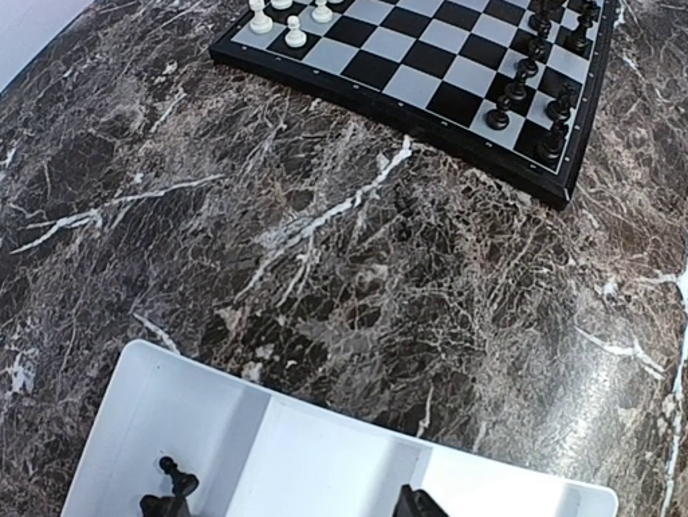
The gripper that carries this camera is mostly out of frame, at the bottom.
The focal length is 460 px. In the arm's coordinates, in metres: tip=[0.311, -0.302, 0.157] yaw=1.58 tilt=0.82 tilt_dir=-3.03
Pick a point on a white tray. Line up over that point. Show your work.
White tray: pixel (301, 478)
Going straight down, the gripper lands at: (324, 481)
Offset right in the picture: about -0.012 m
Offset up in the picture: about 0.001 m
Picture right, in the arm's axes = (cos(yaw), sin(yaw)) = (cos(1.58), sin(1.58)) = (-0.009, 1.000)
Picture up, in the arm's axes = (-sin(yaw), cos(yaw)) = (-1.000, -0.009)
Move = offset right * picture right + offset up * picture up = -0.012 * (-0.009, 1.000) + 0.001 * (-1.000, -0.009) = (-0.001, -0.012) m
Goal = tip + move = (0.311, -0.302) + (-0.001, -0.012) = (0.310, -0.314) m
Distance to move = sqrt((-0.001)^2 + (-0.012)^2) = 0.012 m
Already lined up (within 0.02 m)? 0.012 < 0.02, so yes
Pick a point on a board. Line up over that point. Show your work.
Board: pixel (420, 49)
Going straight down, the gripper lands at: (324, 481)
Offset right in the picture: about 0.088 m
Offset up in the picture: about 0.278 m
Picture right, in the arm's axes = (cos(yaw), sin(yaw)) = (cos(1.58), sin(1.58)) = (-0.009, 1.000)
Picture up, in the arm's axes = (-sin(yaw), cos(yaw)) = (-1.000, -0.009)
Move = offset right * picture right + offset up * picture up = 0.088 * (-0.009, 1.000) + 0.278 * (-1.000, -0.009) = (-0.279, 0.085) m
Goal = tip + move = (0.311, -0.302) + (-0.279, 0.085) = (0.032, -0.217) m
Distance to move = sqrt((-0.279)^2 + 0.085^2) = 0.292 m
Already lined up (within 0.02 m)? 0.292 >= 0.02, so no
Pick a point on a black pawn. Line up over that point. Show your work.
Black pawn: pixel (184, 484)
Going straight down, the gripper lands at: (324, 481)
Offset right in the picture: about -0.073 m
Offset up in the picture: about -0.002 m
Picture right, in the arm's axes = (cos(yaw), sin(yaw)) = (cos(1.58), sin(1.58)) = (-0.009, 1.000)
Picture up, in the arm's axes = (-sin(yaw), cos(yaw)) = (-1.000, -0.009)
Move = offset right * picture right + offset up * picture up = -0.073 * (-0.009, 1.000) + (-0.002) * (-1.000, -0.009) = (0.003, -0.073) m
Goal = tip + move = (0.311, -0.302) + (0.003, -0.073) = (0.314, -0.375) m
Distance to move = sqrt(0.003^2 + (-0.073)^2) = 0.073 m
Already lined up (within 0.02 m)? 0.073 >= 0.02, so no
